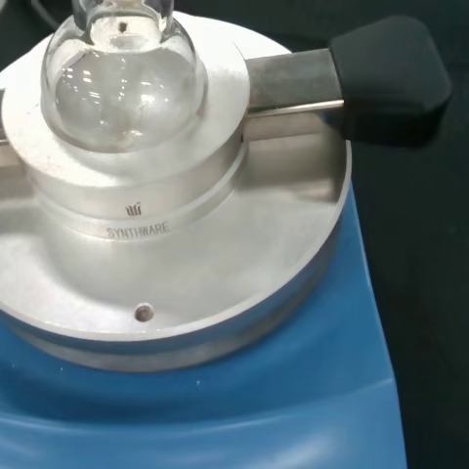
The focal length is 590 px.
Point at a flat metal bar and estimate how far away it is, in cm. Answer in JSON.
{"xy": [288, 80], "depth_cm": 18.6}
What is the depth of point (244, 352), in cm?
19.8
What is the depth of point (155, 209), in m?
0.18
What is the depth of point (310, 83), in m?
0.18
